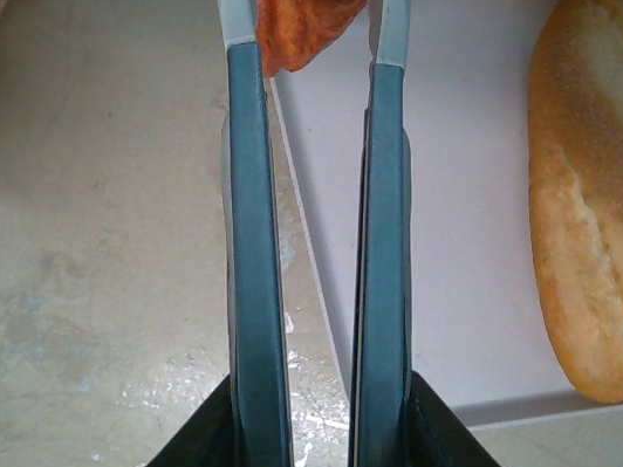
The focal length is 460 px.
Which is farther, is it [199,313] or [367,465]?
[199,313]

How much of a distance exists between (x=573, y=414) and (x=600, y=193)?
12.7 cm

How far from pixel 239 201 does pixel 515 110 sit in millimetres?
209

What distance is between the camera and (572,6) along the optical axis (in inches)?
8.30

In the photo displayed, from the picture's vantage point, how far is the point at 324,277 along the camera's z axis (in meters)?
0.266

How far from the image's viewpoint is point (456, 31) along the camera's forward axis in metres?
0.247

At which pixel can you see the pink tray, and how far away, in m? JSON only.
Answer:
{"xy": [469, 266], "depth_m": 0.253}

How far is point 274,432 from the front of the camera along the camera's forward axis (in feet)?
0.252

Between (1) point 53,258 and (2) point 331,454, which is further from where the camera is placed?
(1) point 53,258

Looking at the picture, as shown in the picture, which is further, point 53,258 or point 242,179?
point 53,258

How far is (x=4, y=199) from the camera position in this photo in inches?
11.87

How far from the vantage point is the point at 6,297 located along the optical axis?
1.001 ft

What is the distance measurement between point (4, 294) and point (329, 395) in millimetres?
226

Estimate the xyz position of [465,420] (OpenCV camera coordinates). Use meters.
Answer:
(0.088, 0.107, 0.258)

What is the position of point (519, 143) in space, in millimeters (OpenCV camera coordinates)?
(112, -49, 245)

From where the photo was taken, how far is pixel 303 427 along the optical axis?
0.906 ft

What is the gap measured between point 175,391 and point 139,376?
2.5 cm

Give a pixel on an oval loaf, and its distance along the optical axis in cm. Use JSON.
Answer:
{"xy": [610, 193], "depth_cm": 19.3}

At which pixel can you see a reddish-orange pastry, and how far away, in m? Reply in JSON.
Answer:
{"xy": [305, 13], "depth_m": 0.155}

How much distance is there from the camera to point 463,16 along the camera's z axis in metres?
0.246
